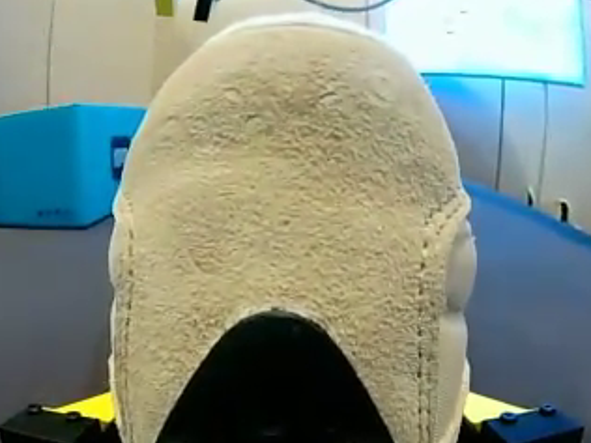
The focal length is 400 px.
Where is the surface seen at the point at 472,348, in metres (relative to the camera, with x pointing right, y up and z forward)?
(0.095, -0.067, 0.190)

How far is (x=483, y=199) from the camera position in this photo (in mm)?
657

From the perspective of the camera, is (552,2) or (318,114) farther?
(552,2)

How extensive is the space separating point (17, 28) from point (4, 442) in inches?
98.85

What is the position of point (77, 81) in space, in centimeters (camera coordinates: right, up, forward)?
(-140.8, 92.6, 218.0)

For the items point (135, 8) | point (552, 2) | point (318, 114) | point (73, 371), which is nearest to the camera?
point (318, 114)

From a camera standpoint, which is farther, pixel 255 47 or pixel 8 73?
pixel 8 73

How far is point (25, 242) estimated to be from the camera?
13.69 inches

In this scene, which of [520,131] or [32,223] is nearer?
[32,223]

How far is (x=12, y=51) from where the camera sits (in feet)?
5.492

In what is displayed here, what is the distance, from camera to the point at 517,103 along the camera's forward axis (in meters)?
1.919

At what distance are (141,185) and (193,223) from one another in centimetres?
1.2

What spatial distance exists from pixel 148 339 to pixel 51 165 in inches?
16.57

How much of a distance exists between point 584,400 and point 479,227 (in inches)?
13.54

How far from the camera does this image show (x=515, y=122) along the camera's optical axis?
1947 mm

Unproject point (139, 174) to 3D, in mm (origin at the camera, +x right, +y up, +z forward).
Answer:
(-25, 8, 61)

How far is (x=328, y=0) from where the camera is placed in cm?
214.6

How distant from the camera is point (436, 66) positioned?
5.847ft

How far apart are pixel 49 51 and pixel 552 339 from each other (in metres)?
2.725

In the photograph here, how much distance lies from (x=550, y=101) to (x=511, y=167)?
1.517ft

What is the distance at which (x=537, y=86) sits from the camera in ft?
6.067

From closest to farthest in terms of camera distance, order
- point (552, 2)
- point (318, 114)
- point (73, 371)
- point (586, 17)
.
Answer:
point (318, 114) → point (73, 371) → point (552, 2) → point (586, 17)

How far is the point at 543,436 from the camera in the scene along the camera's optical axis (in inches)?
2.37
